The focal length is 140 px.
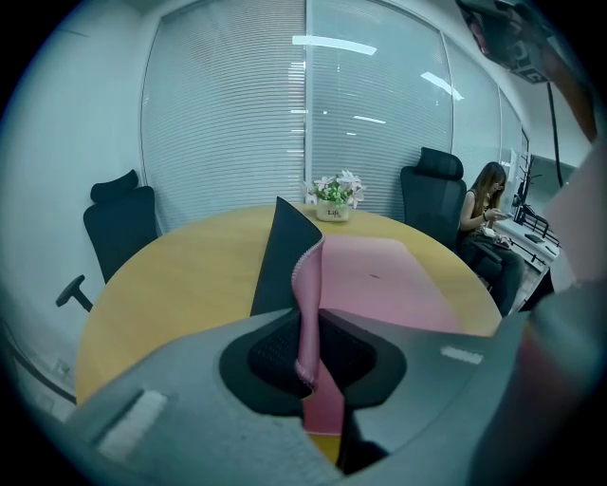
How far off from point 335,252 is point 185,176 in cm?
96.3

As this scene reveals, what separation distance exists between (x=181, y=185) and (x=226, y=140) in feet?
1.309

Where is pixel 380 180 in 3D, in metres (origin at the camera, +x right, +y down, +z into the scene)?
(0.470, -0.373, 0.796)

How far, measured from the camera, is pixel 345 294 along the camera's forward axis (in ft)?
0.712

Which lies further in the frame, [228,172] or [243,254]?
[228,172]

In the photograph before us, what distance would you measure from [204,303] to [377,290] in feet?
0.961

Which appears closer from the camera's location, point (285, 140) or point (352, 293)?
point (352, 293)

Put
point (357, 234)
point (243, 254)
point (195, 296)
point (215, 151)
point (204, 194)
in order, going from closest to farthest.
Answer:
point (195, 296) → point (243, 254) → point (357, 234) → point (215, 151) → point (204, 194)

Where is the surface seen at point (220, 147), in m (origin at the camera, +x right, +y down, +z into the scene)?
(-0.467, -0.511, 0.636)

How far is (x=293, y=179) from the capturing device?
76.8cm

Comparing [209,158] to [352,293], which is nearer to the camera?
[352,293]

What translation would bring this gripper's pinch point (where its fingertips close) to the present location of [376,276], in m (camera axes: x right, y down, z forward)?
(0.126, 0.016, 0.142)

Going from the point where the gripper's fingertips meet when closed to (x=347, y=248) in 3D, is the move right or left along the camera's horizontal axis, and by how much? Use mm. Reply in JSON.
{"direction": "right", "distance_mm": 98}

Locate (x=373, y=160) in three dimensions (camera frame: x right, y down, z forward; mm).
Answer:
(401, -473, 739)

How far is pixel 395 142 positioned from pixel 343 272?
0.914 meters

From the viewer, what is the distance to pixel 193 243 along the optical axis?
38.2 cm

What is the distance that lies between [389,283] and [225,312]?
282 millimetres

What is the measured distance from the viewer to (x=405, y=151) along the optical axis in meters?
0.710

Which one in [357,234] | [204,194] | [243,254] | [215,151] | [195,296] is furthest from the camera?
[204,194]

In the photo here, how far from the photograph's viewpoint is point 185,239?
1.325 feet

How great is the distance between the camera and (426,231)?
2.554 ft

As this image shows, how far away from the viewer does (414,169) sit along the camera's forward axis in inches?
28.03

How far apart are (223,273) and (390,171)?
0.999m

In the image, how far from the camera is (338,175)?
48.4 centimetres

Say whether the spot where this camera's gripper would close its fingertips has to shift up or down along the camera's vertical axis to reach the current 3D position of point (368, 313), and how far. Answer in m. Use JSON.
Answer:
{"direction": "down", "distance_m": 0.052}

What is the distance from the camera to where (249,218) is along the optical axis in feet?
1.876

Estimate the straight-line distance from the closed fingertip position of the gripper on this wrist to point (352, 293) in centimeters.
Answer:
13.2
